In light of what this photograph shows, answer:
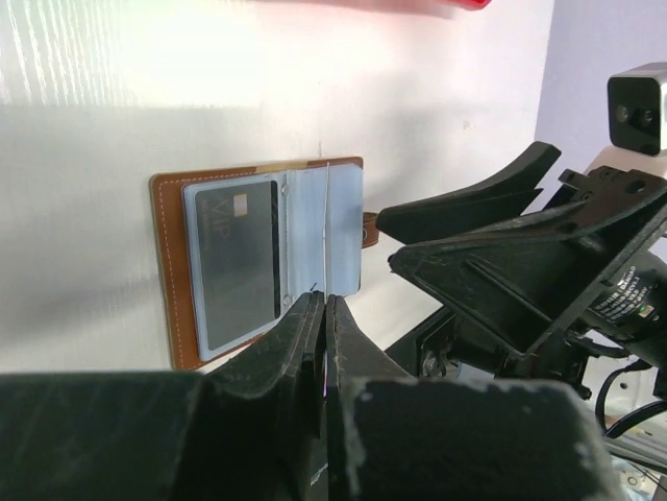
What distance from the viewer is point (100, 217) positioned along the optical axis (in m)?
0.168

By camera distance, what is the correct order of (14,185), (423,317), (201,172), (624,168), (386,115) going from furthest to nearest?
(423,317), (386,115), (624,168), (201,172), (14,185)

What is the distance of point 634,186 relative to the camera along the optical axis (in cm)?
18.4

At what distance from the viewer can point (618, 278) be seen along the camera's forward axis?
189mm

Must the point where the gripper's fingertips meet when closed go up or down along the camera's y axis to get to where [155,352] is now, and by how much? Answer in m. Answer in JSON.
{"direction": "down", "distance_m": 0.032}

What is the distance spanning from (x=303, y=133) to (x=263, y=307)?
0.108 meters

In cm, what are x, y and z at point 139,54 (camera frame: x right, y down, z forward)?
(-8.2, -8.2, 16.6)

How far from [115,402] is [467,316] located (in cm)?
19.4

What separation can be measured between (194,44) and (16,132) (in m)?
0.083

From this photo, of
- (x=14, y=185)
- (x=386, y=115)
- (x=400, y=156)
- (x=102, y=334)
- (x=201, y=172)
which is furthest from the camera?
(x=400, y=156)

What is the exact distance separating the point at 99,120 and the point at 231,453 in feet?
0.536

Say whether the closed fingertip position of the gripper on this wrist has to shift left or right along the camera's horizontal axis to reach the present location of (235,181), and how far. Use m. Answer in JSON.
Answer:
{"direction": "left", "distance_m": 0.048}

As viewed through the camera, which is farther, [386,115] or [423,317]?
[423,317]

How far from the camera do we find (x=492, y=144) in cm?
50.6

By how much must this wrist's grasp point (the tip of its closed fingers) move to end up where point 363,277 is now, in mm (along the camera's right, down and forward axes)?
(25, 2, 187)

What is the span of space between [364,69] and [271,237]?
0.454 feet

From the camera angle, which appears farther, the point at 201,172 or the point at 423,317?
the point at 423,317

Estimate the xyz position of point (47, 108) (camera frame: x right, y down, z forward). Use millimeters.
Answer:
(-105, -53, 146)

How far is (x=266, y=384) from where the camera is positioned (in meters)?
0.068

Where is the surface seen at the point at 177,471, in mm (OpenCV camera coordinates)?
(-12, 16, 29)

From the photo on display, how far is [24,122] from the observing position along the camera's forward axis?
142 millimetres

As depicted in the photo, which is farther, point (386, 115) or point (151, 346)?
point (386, 115)

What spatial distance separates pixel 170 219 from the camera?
189mm

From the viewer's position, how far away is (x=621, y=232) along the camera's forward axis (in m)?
0.183

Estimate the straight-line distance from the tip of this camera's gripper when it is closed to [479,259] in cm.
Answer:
8.9

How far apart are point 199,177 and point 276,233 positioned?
5.7cm

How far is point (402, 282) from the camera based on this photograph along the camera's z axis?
39.6 centimetres
